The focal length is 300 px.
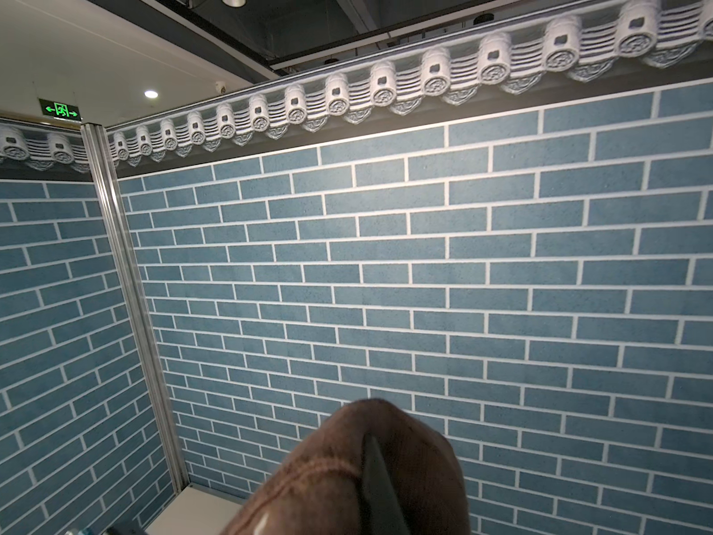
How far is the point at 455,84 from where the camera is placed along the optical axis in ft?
1.385

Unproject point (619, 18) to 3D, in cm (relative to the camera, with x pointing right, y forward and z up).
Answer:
(30.0, 36.1, 26.7)

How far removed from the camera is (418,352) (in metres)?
0.575

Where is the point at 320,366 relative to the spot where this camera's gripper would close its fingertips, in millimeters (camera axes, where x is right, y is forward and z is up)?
(-77, 576, -157)

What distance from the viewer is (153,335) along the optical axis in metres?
0.800

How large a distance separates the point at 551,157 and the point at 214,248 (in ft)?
2.133

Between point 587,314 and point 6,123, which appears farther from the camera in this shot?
point 6,123

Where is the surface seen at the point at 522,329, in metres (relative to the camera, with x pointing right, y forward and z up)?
(0.270, 0.499, -0.096)

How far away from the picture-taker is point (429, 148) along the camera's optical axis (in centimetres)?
48.1

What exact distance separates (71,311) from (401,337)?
2.380 ft

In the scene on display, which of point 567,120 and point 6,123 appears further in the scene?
point 6,123

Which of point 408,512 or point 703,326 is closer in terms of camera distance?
point 408,512

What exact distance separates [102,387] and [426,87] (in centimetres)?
91.6

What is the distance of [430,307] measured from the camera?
21.51 inches

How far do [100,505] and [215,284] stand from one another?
1.872ft

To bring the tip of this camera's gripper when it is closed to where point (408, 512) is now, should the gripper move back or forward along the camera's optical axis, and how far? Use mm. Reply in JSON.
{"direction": "back", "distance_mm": 19}

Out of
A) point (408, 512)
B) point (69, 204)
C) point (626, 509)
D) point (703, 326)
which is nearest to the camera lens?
point (408, 512)

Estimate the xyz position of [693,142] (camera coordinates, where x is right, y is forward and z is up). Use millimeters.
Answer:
(414, 387, 144)

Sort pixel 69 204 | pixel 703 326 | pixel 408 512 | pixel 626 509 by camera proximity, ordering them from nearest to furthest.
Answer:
1. pixel 408 512
2. pixel 703 326
3. pixel 626 509
4. pixel 69 204

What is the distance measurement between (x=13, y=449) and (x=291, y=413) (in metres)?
0.537

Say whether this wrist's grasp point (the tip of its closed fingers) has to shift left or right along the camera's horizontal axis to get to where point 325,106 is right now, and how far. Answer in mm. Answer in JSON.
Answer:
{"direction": "left", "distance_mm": 44}

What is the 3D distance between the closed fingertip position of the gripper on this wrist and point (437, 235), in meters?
0.451

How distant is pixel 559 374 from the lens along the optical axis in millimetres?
492

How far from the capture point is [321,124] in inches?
19.83

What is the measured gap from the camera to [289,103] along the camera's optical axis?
473 mm

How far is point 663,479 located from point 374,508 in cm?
66.2

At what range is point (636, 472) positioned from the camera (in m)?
0.475
